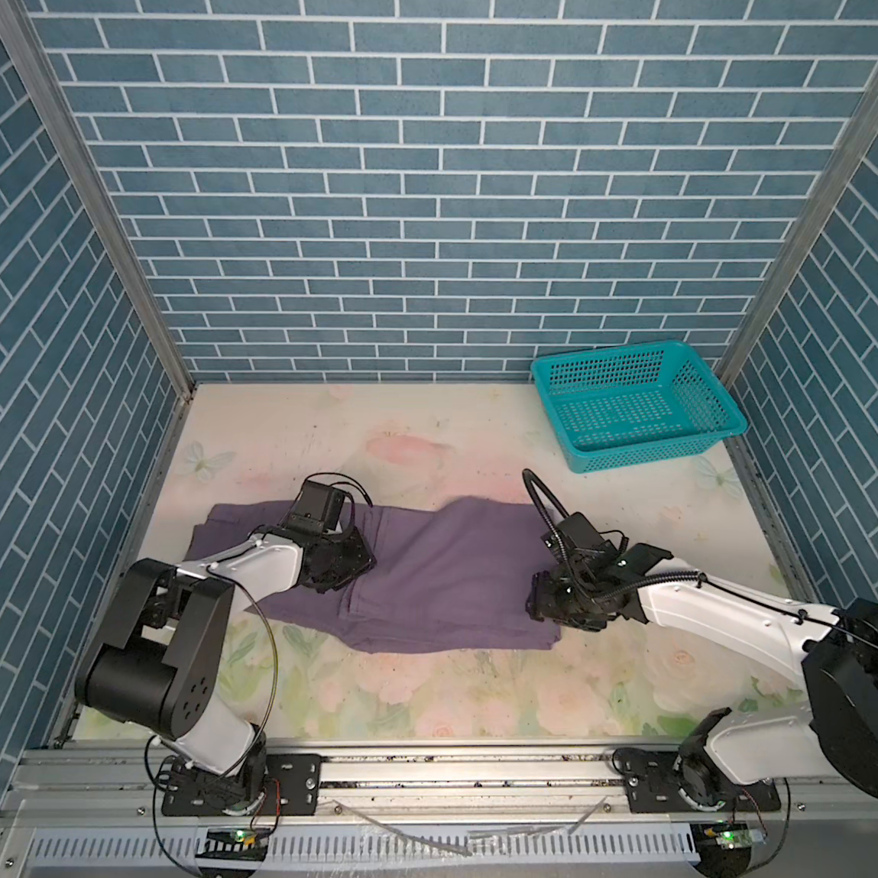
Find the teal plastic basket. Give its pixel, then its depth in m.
(613, 406), 1.199 m
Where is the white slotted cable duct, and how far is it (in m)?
(596, 843), 0.713 m
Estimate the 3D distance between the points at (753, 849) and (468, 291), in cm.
94.3
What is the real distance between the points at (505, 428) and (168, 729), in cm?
84.1
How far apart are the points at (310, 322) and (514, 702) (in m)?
0.79
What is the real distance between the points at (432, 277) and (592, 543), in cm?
59.5
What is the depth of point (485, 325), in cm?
115.3
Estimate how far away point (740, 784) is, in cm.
62.5
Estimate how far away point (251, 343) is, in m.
1.19
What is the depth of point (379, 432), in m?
1.15
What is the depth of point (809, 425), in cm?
98.8
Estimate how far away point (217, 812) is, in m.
0.73
